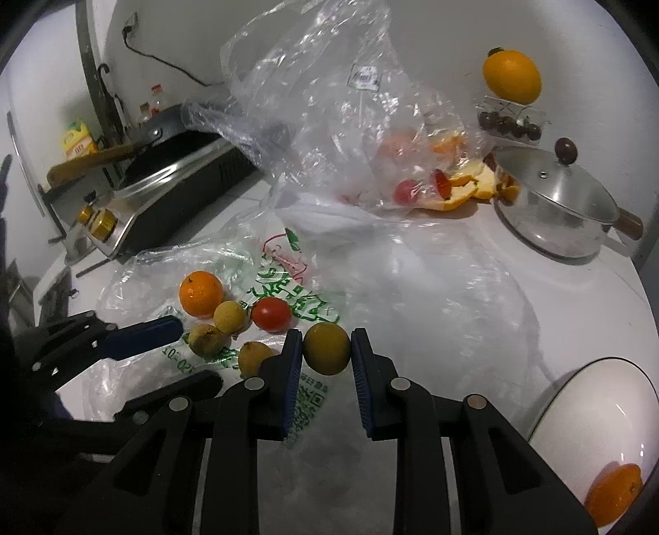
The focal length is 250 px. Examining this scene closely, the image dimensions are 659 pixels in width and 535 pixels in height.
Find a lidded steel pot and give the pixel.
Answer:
(552,206)

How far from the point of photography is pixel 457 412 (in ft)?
0.21

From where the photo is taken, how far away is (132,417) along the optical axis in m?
0.07

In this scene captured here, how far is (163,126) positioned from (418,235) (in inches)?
18.60

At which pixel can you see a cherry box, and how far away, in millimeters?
(510, 119), 257 millimeters

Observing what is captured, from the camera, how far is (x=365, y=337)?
4.29 inches

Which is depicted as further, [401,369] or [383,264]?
[383,264]

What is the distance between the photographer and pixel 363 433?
0.12 meters

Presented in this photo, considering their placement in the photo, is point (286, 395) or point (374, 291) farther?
point (374, 291)

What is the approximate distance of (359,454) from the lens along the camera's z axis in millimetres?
113

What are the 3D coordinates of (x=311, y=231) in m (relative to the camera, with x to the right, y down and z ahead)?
(-0.011, -0.028, 0.189)

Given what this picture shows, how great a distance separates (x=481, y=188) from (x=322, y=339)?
0.27m

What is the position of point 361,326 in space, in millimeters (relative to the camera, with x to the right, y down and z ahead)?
(25, 39, 170)

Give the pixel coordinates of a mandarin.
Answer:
[613, 492]

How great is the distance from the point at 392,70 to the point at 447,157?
0.435 ft

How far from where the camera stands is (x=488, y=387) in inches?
4.85

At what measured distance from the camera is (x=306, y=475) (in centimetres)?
10.7

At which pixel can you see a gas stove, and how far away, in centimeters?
(165, 193), 25.2 centimeters

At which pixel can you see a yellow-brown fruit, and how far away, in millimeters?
(326, 349), 109 millimeters

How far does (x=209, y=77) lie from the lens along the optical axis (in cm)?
48.4

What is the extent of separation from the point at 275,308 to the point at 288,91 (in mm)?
209

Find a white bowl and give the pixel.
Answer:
(577, 394)

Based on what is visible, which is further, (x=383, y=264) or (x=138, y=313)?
(x=138, y=313)
